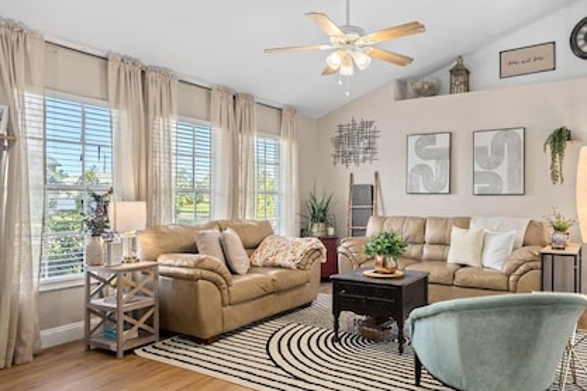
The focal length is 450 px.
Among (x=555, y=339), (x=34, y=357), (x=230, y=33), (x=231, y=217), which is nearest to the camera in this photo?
(x=555, y=339)

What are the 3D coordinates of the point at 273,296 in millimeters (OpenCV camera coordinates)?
(-182, 1030, 4668)

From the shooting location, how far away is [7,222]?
3.80 meters

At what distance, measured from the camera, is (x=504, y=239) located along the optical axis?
4.77m

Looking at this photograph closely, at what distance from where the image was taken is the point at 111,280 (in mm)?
4060

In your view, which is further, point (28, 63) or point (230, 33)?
point (230, 33)

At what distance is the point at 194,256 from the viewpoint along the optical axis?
4.07 m

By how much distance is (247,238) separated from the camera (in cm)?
531

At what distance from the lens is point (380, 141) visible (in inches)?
264

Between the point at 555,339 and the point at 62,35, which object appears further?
the point at 62,35

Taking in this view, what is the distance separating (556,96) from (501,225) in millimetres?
1765

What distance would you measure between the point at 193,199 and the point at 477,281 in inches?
133

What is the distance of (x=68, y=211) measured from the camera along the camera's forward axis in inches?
171

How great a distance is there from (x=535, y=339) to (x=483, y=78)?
484 cm

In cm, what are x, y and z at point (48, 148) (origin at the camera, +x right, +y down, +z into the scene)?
(-208, -40, 422)

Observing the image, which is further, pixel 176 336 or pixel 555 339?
pixel 176 336

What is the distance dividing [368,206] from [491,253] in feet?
7.59

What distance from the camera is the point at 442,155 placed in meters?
6.10

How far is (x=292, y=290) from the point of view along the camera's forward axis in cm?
494

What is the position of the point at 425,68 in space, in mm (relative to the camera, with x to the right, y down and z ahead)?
(1930, -1844, 6394)

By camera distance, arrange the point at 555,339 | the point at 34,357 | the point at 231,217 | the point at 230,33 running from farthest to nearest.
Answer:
the point at 231,217 → the point at 230,33 → the point at 34,357 → the point at 555,339

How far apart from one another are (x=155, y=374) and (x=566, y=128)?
16.7 ft

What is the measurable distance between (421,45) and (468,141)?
1.41 metres
